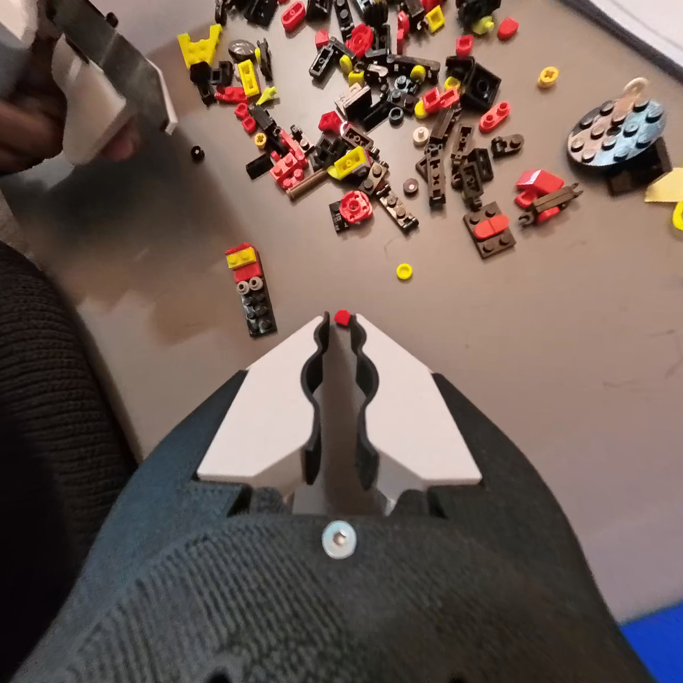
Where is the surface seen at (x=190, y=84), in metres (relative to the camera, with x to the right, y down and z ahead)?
(-0.099, -0.168, 0.187)

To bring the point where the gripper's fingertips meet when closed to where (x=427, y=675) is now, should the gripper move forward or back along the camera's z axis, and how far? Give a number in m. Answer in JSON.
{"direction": "back", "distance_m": 0.116}

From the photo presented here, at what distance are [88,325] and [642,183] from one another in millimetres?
319

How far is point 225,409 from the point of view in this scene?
0.262ft

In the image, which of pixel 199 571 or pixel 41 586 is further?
pixel 41 586

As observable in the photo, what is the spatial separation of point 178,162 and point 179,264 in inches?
2.67

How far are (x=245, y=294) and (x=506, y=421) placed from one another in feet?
0.504

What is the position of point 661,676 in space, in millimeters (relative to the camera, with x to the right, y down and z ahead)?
(116, 121, 104)

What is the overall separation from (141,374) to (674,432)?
28.0 centimetres

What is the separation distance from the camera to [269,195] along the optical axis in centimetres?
17.2

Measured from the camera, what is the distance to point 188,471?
0.065 meters

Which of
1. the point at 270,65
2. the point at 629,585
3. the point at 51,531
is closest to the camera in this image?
the point at 629,585

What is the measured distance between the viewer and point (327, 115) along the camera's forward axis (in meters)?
0.160

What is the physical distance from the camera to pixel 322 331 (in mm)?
120

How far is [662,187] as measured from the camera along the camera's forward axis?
0.422 ft

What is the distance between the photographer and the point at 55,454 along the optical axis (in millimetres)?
155

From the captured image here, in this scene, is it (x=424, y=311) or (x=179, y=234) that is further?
(x=179, y=234)

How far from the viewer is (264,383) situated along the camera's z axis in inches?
3.50

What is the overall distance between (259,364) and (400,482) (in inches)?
2.25

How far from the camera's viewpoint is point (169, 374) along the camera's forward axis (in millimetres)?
179

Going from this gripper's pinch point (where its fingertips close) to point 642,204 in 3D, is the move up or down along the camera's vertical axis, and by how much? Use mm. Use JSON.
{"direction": "up", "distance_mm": 49}

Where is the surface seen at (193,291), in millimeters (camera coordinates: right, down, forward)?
(-92, -31, 179)

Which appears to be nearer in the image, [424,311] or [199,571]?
[199,571]

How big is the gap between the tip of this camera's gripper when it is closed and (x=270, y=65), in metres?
0.163

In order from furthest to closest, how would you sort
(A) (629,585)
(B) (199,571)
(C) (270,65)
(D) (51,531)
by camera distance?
(C) (270,65)
(D) (51,531)
(A) (629,585)
(B) (199,571)

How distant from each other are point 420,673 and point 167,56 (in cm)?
30.8

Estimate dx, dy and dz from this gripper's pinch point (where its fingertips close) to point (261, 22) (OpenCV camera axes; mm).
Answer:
(-49, -182, 24)
